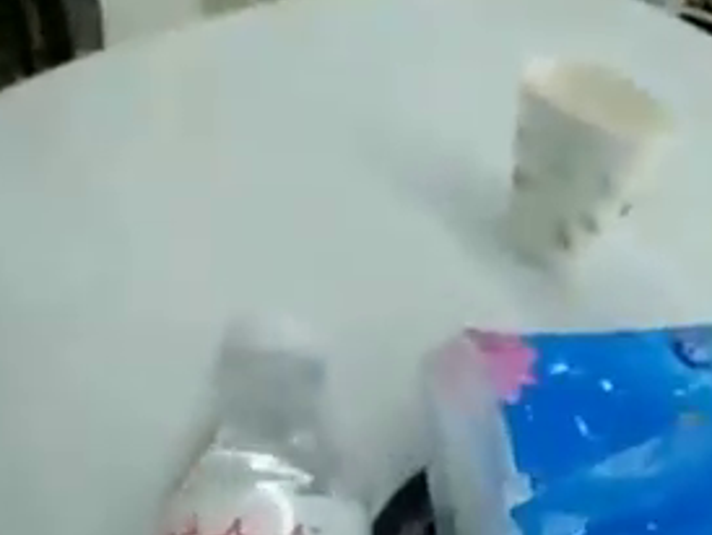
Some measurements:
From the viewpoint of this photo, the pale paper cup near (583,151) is 20.0 cm away.
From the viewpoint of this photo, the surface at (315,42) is 43.6 cm away.
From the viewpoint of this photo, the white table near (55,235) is 24.5 cm away.
